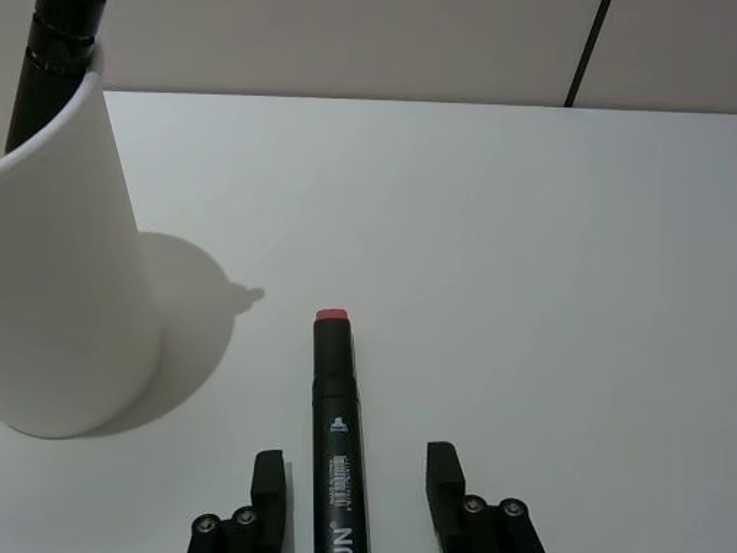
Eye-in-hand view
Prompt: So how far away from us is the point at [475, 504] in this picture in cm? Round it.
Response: 15 centimetres

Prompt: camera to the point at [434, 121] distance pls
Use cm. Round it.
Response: 29 centimetres

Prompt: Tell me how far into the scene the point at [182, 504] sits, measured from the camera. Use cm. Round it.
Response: 18 centimetres

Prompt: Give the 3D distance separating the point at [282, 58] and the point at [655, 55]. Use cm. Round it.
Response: 18 centimetres

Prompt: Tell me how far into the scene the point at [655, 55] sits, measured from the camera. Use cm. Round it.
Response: 28 centimetres

